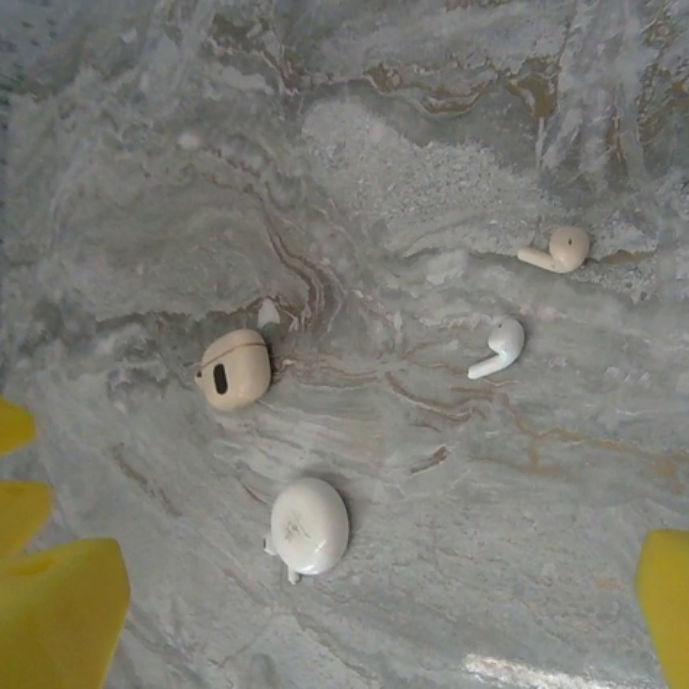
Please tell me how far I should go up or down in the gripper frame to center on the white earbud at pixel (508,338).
2.6 centimeters down

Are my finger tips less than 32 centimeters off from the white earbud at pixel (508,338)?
Yes

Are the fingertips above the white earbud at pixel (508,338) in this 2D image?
No

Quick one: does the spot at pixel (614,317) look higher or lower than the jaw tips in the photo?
Higher

